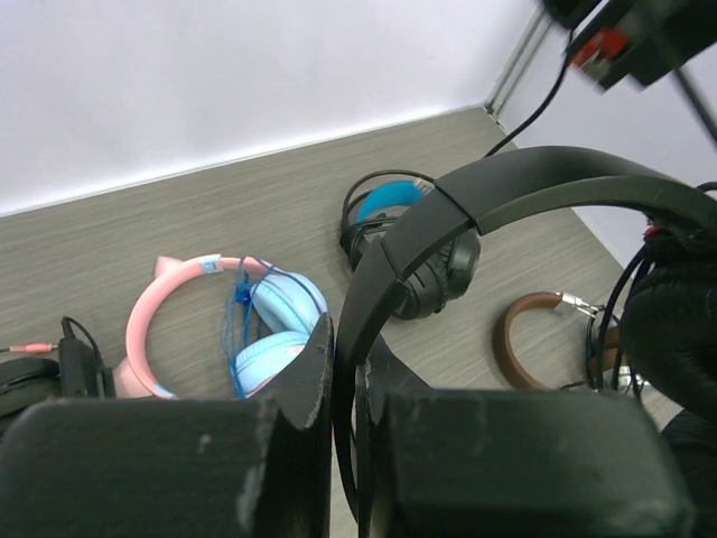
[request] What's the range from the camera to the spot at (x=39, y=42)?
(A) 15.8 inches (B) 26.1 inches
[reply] (A)
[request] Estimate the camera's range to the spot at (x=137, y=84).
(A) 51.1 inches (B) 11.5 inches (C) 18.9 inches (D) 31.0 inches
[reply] (C)
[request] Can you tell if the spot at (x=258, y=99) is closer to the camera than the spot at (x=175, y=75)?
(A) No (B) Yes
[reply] (A)
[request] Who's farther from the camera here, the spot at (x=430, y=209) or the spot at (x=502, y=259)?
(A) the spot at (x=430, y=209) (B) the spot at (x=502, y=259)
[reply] (B)
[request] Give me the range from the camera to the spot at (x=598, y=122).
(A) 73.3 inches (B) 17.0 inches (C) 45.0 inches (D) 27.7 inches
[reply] (D)
